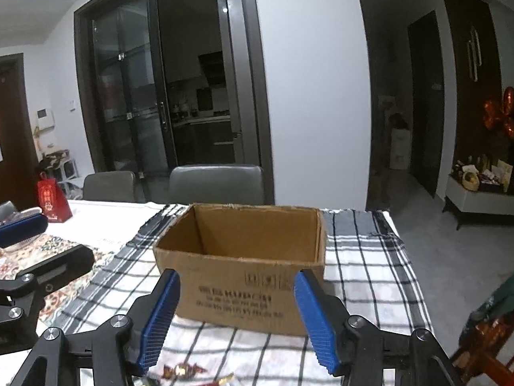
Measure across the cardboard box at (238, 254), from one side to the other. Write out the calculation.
True size ≈ 20.2 cm
Edges: (233, 327), (243, 205)
Apparent size = √((243 - 233)² + (327 - 205)²) = 122 px
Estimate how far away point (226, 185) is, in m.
0.82
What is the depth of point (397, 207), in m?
1.99
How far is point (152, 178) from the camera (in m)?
1.93
